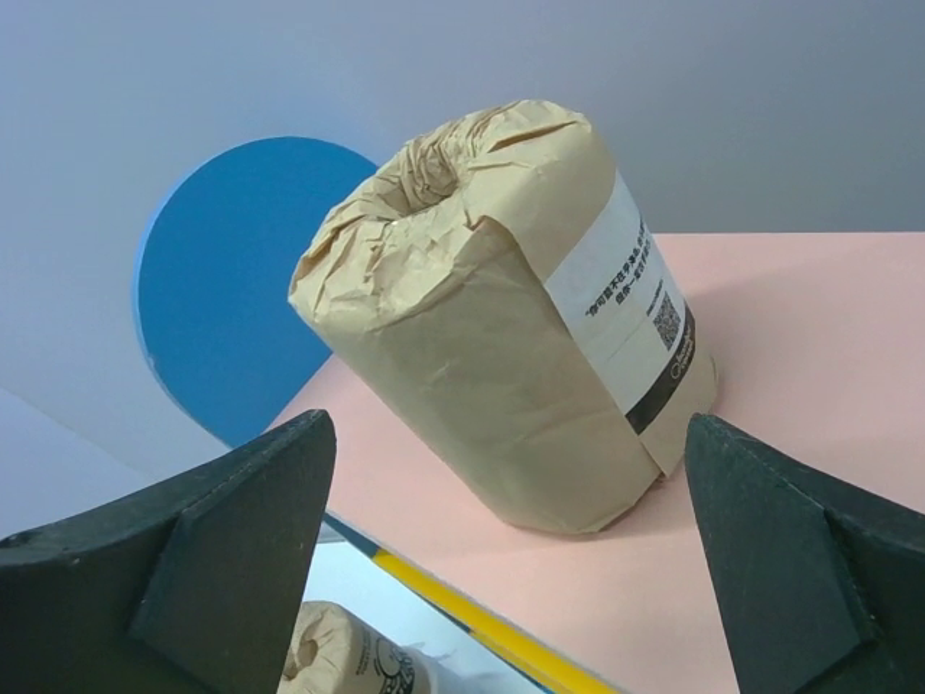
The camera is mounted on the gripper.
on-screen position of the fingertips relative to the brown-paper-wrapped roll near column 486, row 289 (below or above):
Below
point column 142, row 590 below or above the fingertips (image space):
Below
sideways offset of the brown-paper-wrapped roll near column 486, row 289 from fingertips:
Left 0.6 centimetres
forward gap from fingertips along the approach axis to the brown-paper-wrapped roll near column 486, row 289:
3.4 centimetres
